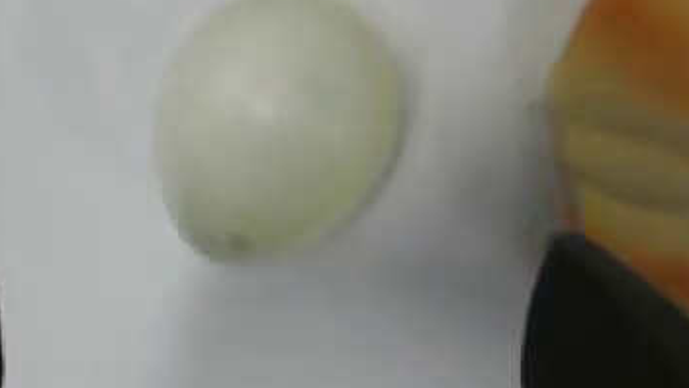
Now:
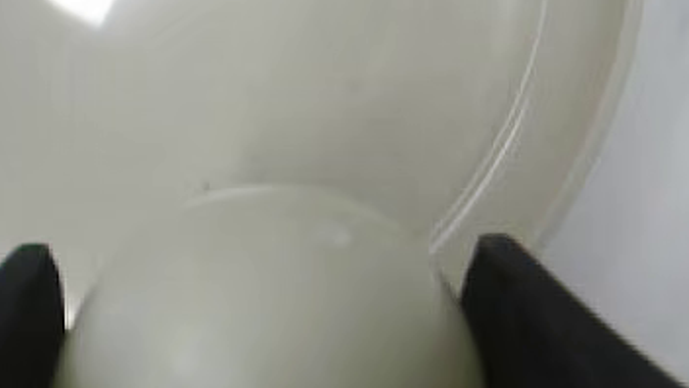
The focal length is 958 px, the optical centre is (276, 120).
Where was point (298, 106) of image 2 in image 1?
out of view
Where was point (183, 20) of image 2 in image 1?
out of view
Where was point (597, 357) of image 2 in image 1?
on the gripper
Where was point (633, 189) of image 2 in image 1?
out of view
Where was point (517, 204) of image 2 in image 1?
out of view
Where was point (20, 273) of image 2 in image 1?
on the gripper
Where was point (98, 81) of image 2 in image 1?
out of view
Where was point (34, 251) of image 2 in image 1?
on the gripper
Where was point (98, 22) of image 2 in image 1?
out of view
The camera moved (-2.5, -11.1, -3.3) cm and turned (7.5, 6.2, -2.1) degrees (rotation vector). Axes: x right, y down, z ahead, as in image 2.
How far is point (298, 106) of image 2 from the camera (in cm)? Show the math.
Match in image 1: out of view, so can't triangulate
Estimated depth ≈ 20.9 cm
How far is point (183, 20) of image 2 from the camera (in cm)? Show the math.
Match in image 1: out of view, so can't triangulate
Estimated depth ≈ 21.0 cm
